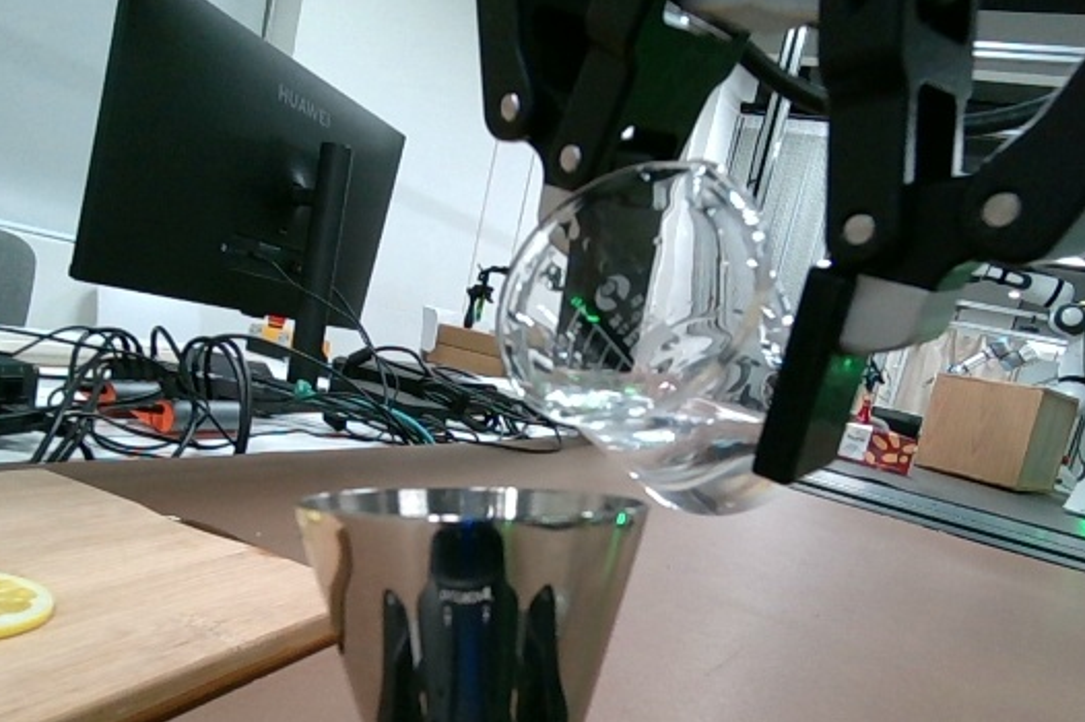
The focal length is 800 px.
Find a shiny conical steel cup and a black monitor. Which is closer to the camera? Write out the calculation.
Shiny conical steel cup: pixel (473, 597), depth ≈ 8.6 cm
Black monitor: pixel (238, 184), depth ≈ 96.7 cm
Comparison: 8.6 < 96.7
Closer to the camera: shiny conical steel cup
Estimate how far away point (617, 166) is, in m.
0.215
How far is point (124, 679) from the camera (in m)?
0.264
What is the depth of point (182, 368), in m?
0.763
